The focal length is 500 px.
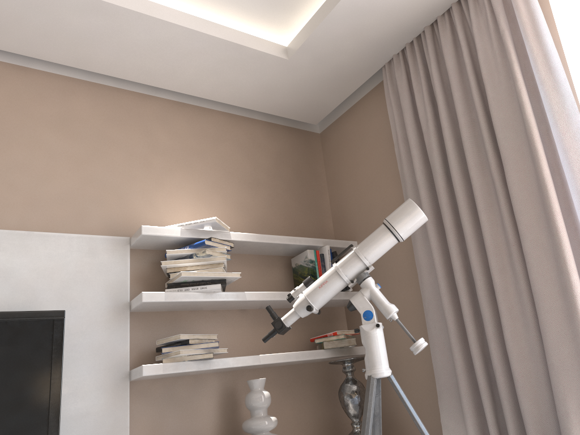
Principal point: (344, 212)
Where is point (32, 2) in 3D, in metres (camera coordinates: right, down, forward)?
(-1.38, -0.93, 2.20)

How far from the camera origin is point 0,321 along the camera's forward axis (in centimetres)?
198

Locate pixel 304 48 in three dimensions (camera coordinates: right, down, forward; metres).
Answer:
(-0.22, -0.91, 2.75)

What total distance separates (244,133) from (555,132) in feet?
6.44

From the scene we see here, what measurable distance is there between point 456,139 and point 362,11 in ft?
2.66

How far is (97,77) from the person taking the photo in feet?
9.15

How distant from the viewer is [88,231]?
247 centimetres

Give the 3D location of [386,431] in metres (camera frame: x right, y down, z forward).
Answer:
(0.23, 1.24, 2.83)

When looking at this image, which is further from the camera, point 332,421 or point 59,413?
point 332,421

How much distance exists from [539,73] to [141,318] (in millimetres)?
2178

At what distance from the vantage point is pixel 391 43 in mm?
2816

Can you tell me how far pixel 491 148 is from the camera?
2.25 m

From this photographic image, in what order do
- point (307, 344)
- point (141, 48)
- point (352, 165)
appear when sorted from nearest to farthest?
point (141, 48)
point (307, 344)
point (352, 165)

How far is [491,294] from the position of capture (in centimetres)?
217

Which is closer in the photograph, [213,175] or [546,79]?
[546,79]

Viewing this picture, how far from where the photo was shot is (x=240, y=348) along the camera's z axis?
272cm

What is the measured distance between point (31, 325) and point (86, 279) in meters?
0.35

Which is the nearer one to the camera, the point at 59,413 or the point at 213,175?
the point at 59,413

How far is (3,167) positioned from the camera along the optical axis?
235 centimetres

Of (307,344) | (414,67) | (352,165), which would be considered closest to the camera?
(414,67)

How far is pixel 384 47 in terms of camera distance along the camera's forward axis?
284cm

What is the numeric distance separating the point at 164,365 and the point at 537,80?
2.06m

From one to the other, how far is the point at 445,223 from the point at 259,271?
118cm
